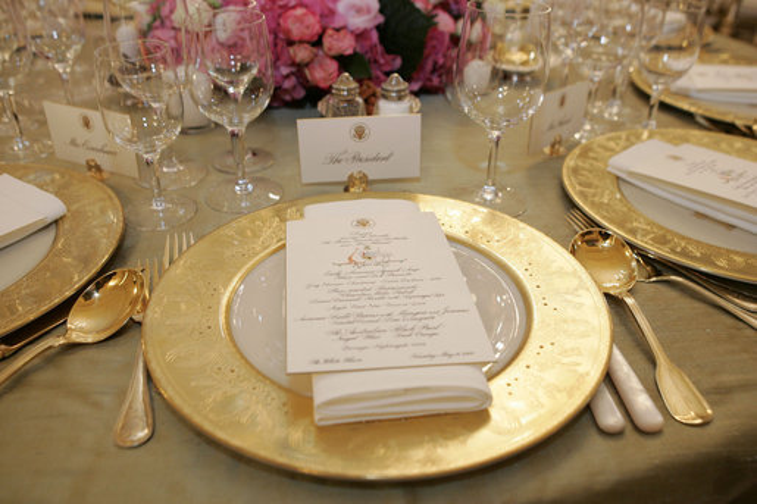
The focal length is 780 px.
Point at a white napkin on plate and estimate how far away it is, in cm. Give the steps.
Location: (399, 379)
Endpoints: (337, 203), (410, 415)
Size in pixels = √((410 − 337)² + (415 − 203)²) = 224 px
True size ≈ 13.7 cm
Depth = focal length × true size ÷ size in pixels = 780 × 13.7 ÷ 224 = 47.7 cm
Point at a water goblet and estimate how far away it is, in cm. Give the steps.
Location: (234, 96)
Endpoints: (228, 8), (243, 212)
Size in pixels = √((243 − 228)² + (212 − 8)²) = 205 px
True size ≈ 19.5 cm
Depth = focal length × true size ÷ size in pixels = 780 × 19.5 ÷ 205 = 74.2 cm
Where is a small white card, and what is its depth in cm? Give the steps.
Location: (377, 296)
Endpoints: (287, 274), (482, 324)
Size in pixels = √((482 − 287)² + (324 − 274)²) = 201 px
True size ≈ 14.2 cm
Depth = focal length × true size ÷ size in pixels = 780 × 14.2 ÷ 201 = 55.1 cm
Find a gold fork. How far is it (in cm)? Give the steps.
Location: (138, 385)
Endpoints: (127, 447), (169, 235)
Size in pixels = √((169 − 127)² + (447 − 235)²) = 216 px
True size ≈ 14.4 cm
Depth = focal length × true size ÷ size in pixels = 780 × 14.4 ÷ 216 = 52.0 cm
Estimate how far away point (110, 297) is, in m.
0.607
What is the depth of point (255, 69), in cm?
74.7
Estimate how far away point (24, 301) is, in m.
0.587
